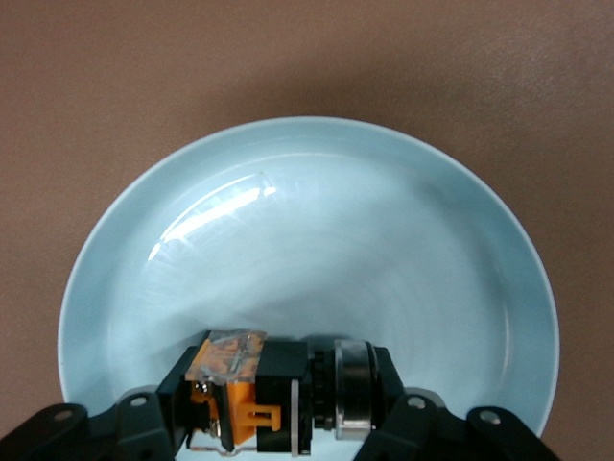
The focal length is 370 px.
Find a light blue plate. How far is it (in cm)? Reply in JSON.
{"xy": [303, 226], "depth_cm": 13.7}
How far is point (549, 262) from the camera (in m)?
0.148
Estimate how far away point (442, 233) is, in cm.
13.6
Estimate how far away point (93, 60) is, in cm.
13.4
